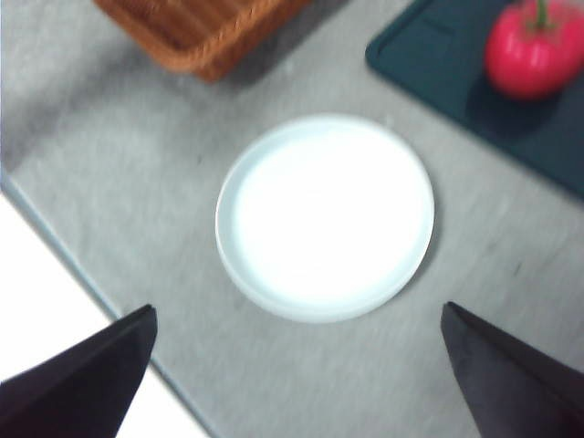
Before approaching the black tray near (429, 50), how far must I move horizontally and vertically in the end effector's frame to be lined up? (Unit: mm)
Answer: 127 millimeters right; 78 millimeters up.
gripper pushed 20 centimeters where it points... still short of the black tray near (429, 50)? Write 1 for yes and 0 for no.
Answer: 1
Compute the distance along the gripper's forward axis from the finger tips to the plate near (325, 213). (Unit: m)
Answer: Approximately 0.236 meters.
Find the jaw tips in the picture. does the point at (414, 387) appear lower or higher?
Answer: Lower.
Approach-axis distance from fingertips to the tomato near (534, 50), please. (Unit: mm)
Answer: Approximately 239 millimeters.
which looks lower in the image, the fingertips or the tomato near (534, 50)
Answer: The fingertips.
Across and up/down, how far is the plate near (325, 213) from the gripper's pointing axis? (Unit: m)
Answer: 0.023 meters right; 0.056 meters down.
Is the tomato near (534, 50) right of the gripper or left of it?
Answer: Right.
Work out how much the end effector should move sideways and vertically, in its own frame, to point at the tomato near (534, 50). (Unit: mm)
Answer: 181 millimeters right; 77 millimeters up.
